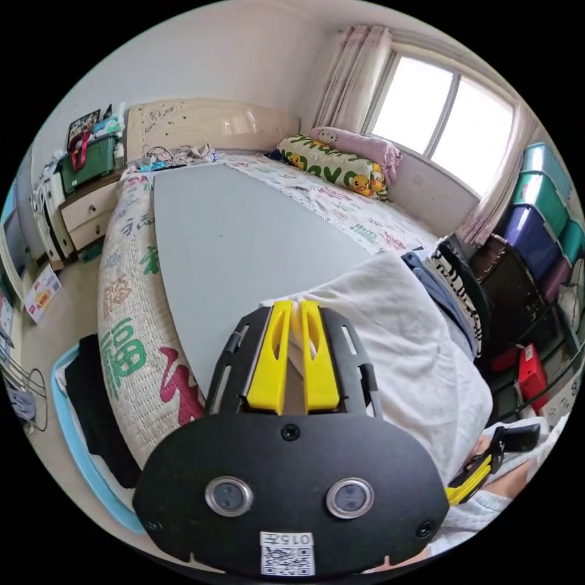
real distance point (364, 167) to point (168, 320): 1.708 m.
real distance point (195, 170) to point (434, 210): 2.344 m.
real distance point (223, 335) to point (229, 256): 0.186 m.
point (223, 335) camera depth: 0.234 m.
